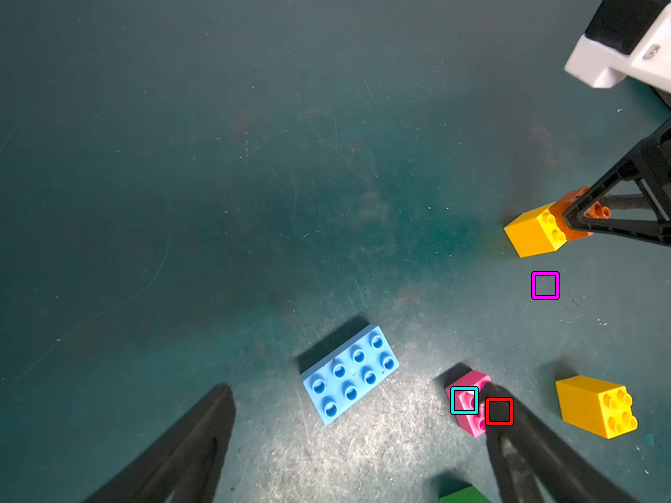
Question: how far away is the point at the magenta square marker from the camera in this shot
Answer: 25.8 cm

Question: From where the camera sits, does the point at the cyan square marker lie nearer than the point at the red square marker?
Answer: no

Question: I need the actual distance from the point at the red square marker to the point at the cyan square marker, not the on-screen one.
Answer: 14.4 cm

